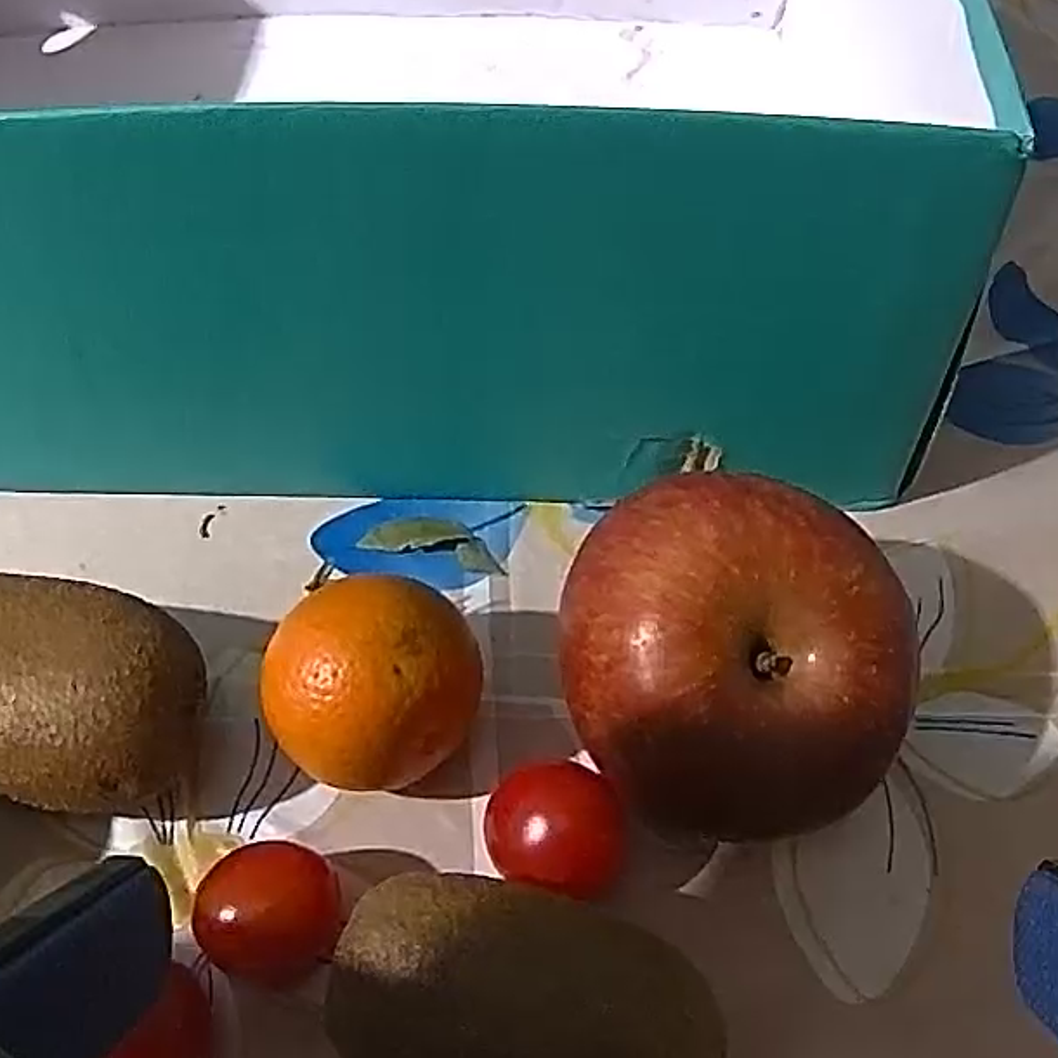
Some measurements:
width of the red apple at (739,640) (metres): 0.063
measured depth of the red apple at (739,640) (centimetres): 21.9
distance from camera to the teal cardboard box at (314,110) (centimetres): 20.1
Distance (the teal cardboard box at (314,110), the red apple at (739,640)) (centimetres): 11.4
